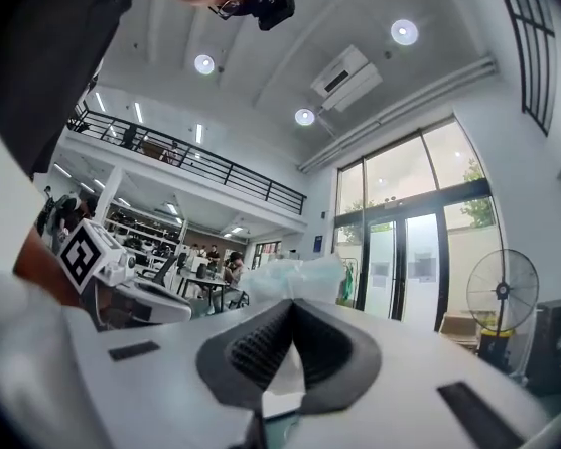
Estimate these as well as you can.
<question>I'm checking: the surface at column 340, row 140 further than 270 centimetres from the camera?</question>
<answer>yep</answer>
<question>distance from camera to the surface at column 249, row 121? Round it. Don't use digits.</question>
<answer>four hundred seventy-nine centimetres</answer>
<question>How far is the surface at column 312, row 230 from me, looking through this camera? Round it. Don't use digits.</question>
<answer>four hundred sixty-six centimetres</answer>
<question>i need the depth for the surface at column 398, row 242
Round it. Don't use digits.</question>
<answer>two hundred fifty-eight centimetres</answer>
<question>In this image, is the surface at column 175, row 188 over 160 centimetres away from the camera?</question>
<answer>yep</answer>
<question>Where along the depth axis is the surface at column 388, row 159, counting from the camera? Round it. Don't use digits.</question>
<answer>three hundred twenty-six centimetres</answer>
